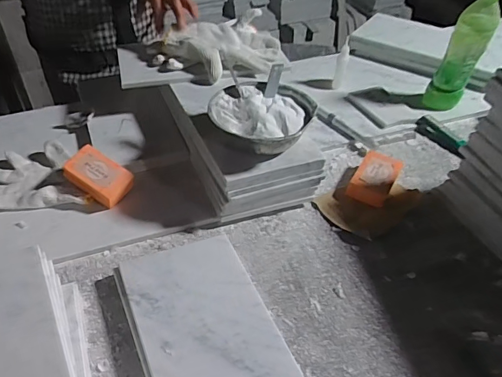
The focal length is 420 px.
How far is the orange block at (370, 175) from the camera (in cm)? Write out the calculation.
Edge pixels: (387, 155), (360, 202)
True span ≈ 8.5 cm
Span in the image = sqrt((387 - 360)^2 + (202 - 155)^2) = 54 px
Depth = focal length * true span / span in the image = 420 * 8.5 / 54 = 66.1 cm
